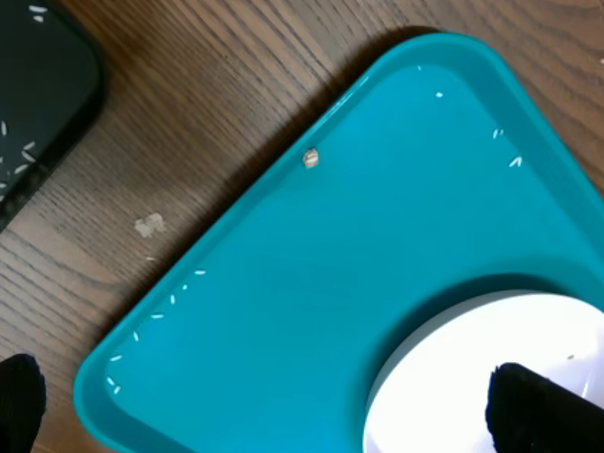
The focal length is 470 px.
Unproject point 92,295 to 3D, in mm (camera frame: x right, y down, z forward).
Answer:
(-115, 38, 249)

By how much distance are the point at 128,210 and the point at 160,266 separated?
36 millimetres

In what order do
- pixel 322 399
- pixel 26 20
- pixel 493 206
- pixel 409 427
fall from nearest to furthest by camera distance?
1. pixel 26 20
2. pixel 493 206
3. pixel 322 399
4. pixel 409 427

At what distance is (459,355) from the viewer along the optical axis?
0.319 m

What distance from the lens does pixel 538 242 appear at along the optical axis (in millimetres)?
299

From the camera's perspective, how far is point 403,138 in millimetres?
251

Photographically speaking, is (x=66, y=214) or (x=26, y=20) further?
(x=66, y=214)

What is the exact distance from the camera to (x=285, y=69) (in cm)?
22.7

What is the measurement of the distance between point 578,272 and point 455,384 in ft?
0.359

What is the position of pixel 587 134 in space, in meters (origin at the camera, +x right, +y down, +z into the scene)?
(0.165, -0.054, 0.280)

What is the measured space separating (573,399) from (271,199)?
0.184 m

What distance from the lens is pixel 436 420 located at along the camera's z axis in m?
0.339

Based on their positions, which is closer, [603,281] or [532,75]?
[532,75]

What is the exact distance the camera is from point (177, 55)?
213mm

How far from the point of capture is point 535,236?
11.69 inches

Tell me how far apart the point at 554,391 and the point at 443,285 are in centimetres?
21.9

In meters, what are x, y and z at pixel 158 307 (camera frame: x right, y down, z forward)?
(-0.080, 0.045, 0.257)

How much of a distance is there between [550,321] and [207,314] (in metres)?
0.224

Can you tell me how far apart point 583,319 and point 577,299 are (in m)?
0.022

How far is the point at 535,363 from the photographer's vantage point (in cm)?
33.8

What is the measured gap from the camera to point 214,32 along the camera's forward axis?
0.213m

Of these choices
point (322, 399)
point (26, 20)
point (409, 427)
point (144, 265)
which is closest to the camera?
point (26, 20)

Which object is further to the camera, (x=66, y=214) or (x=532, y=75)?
(x=532, y=75)
